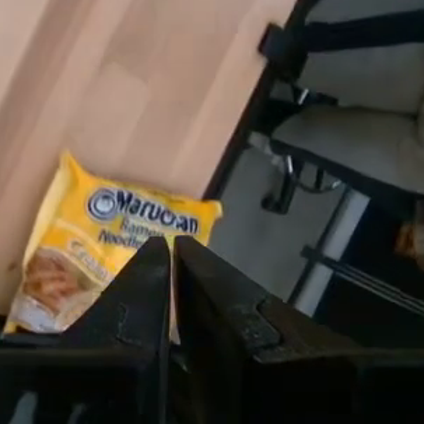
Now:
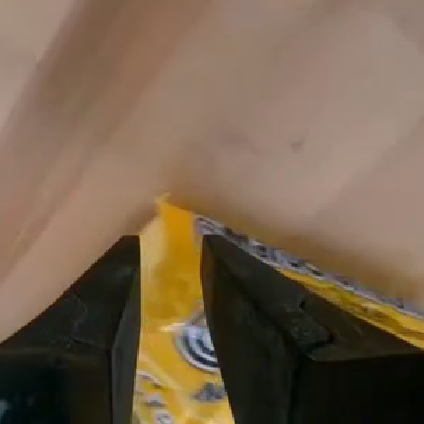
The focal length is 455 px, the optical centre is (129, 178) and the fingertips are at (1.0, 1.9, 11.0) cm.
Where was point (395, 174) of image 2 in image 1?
[145, 132]
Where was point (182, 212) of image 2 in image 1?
[74, 163]
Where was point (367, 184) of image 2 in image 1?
[136, 138]
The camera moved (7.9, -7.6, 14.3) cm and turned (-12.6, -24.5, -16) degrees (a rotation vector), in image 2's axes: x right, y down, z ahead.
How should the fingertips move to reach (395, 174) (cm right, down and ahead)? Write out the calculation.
Same point in image 1: (145, 132)
Lens distortion: small
Without the rotation = (145, 132) rotated by (12.6, 24.5, 16) degrees = (391, 52)
Parallax in y = 52 − 174 = -122 px
Pixels from centre = 52 − 178 = -126 px
Depth = (focal length × move down − pixels from centre × move ahead) ÷ parallax = (455 × (-7.6) − (-126) × 14.3) ÷ (-122) = (-3458 − (-1801.8)) ÷ (-122) = -1656.2 ÷ (-122) = 13.6 cm
Right of the camera = (x − centre x) × depth ÷ focal length = (395 − 129) × 13.6 ÷ 455 = 8.0 cm
Down from the camera = (y − centre y) × depth ÷ focal length = (174 − 178) × 13.6 ÷ 455 = -0.1 cm
From the fingertips = (right, down, depth) − fingertips = (8.0, -0.1, 13.6) − (1.0, 1.9, 11.0) = (7.0, -2.0, 2.6) cm
Between the fingers? no
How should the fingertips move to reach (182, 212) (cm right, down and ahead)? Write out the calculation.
Same point in image 1: (74, 163)
Lens distortion: small
Without the rotation = (74, 163) rotated by (12.6, 24.5, 16) degrees = (295, 70)
Parallax in y = 70 − 212 = -142 px
Pixels from centre = 70 − 178 = -108 px
Depth = (focal length × move down − pixels from centre × move ahead) ÷ parallax = (455 × (-7.6) − (-108) × 14.3) ÷ (-142) = (-3458 − (-1544.4)) ÷ (-142) = -1913.6 ÷ (-142) = 13.5 cm
Right of the camera = (x − centre x) × depth ÷ focal length = (182 − 129) × 13.5 ÷ 455 = 1.6 cm
Down from the camera = (y − centre y) × depth ÷ focal length = (212 − 178) × 13.5 ÷ 455 = 1.0 cm
From the fingertips = (right, down, depth) − fingertips = (1.6, 1.0, 13.5) − (1.0, 1.9, 11.0) = (0.6, -0.9, 2.5) cm
Between the fingers? no
